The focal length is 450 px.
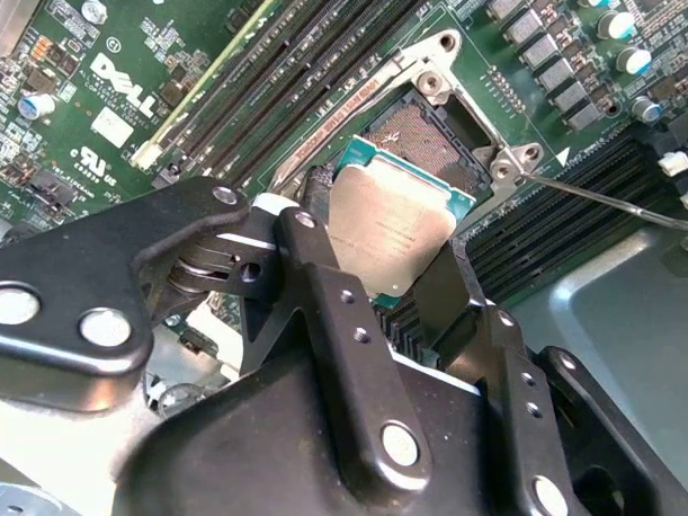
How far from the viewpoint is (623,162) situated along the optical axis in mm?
175

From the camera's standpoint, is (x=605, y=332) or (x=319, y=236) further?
(x=605, y=332)

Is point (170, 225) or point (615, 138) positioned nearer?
point (170, 225)

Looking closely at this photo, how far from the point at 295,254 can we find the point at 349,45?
0.10 meters

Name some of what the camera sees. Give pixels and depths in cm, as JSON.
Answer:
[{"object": "chip", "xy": [399, 205], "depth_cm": 14.5}, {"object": "bare socket", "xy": [437, 138], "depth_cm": 17.2}]

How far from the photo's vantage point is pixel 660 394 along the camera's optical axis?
0.500 feet

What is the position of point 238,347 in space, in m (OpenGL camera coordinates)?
(-0.041, -0.035, -0.173)

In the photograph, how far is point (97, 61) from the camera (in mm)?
162

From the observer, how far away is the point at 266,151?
17.6 centimetres

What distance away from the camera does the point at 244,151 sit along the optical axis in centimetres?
17.7

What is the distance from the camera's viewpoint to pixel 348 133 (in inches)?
6.85

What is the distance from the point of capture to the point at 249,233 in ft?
0.34

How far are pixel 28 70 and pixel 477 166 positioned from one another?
0.17m

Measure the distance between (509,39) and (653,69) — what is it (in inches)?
2.17

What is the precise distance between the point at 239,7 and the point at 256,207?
82 mm

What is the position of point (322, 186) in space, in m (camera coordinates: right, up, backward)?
(-0.006, 0.022, -0.135)

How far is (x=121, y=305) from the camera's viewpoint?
6.4cm

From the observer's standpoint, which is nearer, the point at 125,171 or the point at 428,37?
the point at 428,37
